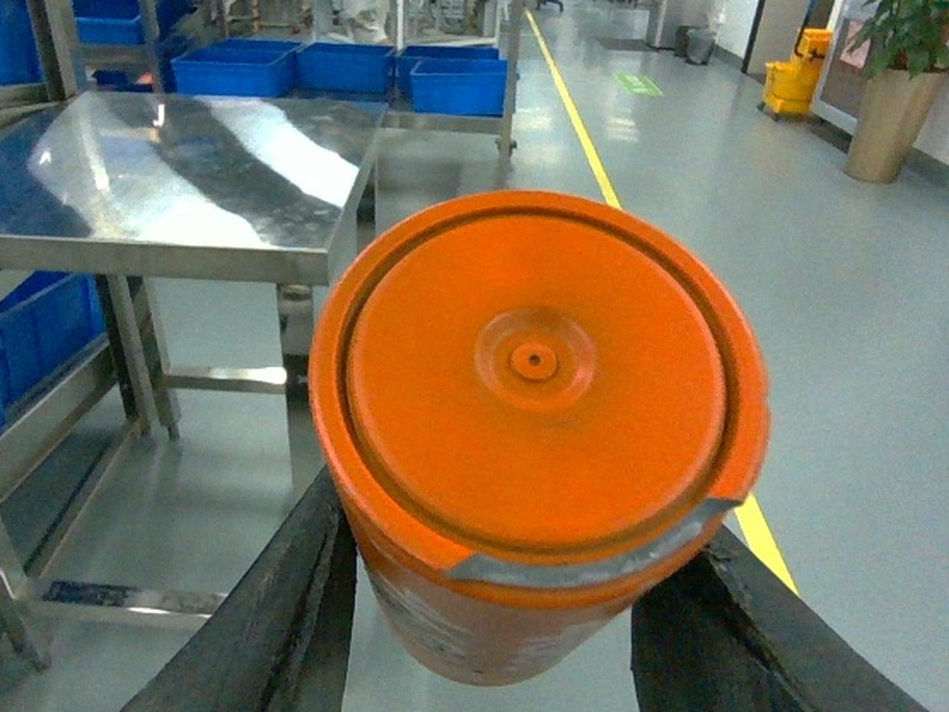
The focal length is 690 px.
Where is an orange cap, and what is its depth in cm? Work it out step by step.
Location: (541, 381)
Edges: (312, 384), (763, 370)
Apparent span = sqrt((763 - 312)^2 + (384 - 370)^2) = 451 px
True span: about 4.4 cm
Distance = focal length * true span / apparent span = 690 * 4.4 / 451 = 6.7 cm
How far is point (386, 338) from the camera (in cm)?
6.9
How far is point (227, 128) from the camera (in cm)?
103.3
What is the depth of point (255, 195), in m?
0.799
